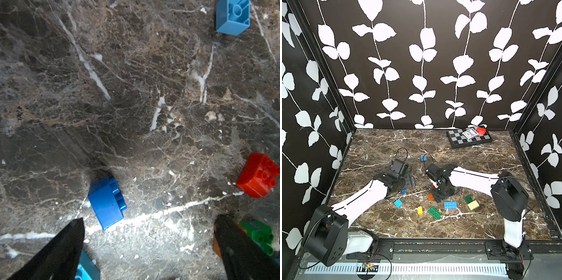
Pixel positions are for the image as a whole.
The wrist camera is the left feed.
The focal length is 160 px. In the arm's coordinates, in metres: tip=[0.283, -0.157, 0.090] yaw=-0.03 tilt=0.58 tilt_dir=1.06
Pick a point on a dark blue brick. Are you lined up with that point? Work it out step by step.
Dark blue brick: at (107, 202)
Spot straight below the gripper: (127, 188)
Offset right in the image ~ -0.022 m
Offset up in the image ~ -0.001 m
Image right, in the arm's axes = (cos(yaw), sin(yaw)) = (cos(-0.03), sin(-0.03)) = (1.000, -0.030)
Image up, in the arm's axes = (-sin(yaw), cos(yaw)) = (0.030, 1.000)
Move = offset right * image right + offset up * image up = -0.022 * (1.000, -0.030) + (-0.001) * (0.030, 1.000) = (-0.022, 0.000) m
Target = tip + move = (0.283, -0.157) + (-0.022, 0.000) = (0.261, -0.157) m
Distance to move = sqrt((-0.022)**2 + 0.000**2) = 0.022 m
Lined up (within 0.02 m)? 0.022 >= 0.02, so no
